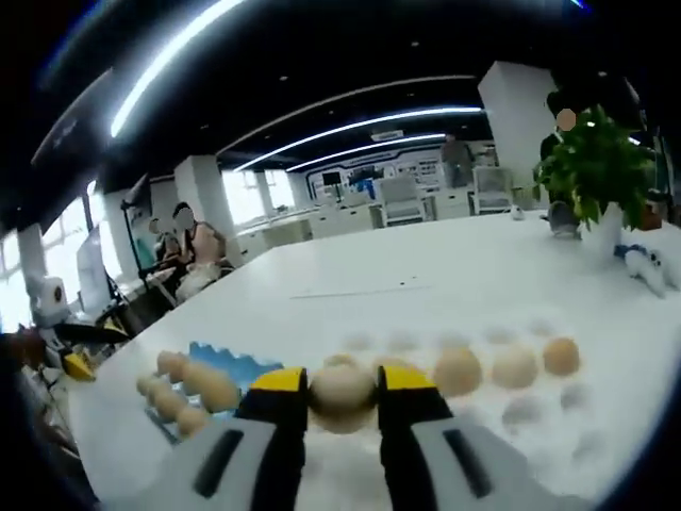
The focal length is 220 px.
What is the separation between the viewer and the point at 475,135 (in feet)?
15.134

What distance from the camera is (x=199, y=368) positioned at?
193 mm

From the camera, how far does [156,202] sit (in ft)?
10.895

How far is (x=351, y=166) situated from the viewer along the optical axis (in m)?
6.306

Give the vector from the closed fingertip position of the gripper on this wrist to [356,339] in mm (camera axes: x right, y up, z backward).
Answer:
(5, -36, -132)

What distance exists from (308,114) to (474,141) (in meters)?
4.487

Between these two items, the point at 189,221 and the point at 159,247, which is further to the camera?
the point at 159,247

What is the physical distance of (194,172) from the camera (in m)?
3.243

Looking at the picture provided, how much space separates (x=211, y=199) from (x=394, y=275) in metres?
4.361

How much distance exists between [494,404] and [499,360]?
1.48 inches

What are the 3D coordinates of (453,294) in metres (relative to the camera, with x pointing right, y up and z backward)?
(0.183, -0.051, -0.336)

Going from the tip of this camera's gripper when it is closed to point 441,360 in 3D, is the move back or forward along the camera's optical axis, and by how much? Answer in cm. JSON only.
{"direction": "forward", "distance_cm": 3.0}

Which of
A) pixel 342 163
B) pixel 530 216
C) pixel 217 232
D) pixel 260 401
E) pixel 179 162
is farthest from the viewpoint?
pixel 342 163

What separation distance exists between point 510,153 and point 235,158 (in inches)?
218.59

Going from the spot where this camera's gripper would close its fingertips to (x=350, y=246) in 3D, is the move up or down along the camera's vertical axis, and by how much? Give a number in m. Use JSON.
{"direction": "up", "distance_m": 0.116}

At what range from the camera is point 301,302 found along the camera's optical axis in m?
0.445

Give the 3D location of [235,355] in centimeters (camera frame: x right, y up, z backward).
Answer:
(-17.2, -14.6, -30.5)

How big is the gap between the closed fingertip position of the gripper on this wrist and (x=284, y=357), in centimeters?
19.8

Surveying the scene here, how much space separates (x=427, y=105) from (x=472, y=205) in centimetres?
307.9

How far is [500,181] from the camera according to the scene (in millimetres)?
2007

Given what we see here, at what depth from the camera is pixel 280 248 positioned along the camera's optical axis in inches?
42.71

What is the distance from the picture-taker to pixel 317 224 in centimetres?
274.3

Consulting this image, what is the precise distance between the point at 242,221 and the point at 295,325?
5.480 metres

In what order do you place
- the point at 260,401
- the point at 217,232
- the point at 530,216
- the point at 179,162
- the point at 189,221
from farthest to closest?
1. the point at 179,162
2. the point at 217,232
3. the point at 189,221
4. the point at 530,216
5. the point at 260,401

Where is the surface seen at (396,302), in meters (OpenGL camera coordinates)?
(0.088, -0.066, -0.362)

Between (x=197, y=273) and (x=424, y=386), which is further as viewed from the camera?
(x=197, y=273)

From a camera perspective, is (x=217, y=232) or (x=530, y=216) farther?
(x=217, y=232)
